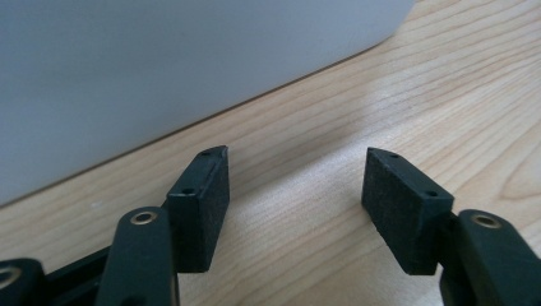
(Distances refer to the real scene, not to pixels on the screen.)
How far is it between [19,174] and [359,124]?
0.13 meters

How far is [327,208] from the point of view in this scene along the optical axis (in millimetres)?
107

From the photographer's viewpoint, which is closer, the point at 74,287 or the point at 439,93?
the point at 74,287

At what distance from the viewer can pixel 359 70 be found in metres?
0.14

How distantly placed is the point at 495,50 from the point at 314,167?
12.5cm

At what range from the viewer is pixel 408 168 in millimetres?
78

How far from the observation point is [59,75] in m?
0.07

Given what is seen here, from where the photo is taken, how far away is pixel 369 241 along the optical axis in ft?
0.33

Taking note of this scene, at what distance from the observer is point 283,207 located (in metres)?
0.11

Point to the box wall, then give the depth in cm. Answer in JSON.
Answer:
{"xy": [158, 65], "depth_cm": 8.3}

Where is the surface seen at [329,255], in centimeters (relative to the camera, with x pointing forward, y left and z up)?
(9.9, -2.1, -3.7)

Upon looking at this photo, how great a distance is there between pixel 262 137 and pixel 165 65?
0.166 feet

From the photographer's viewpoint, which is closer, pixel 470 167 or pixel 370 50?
pixel 470 167

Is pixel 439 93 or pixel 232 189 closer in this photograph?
pixel 232 189

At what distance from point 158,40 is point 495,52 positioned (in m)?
0.17

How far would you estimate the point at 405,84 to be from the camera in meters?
0.14

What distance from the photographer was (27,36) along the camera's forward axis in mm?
59

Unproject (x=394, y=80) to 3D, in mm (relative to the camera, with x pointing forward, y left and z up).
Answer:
(137, -62, 36)
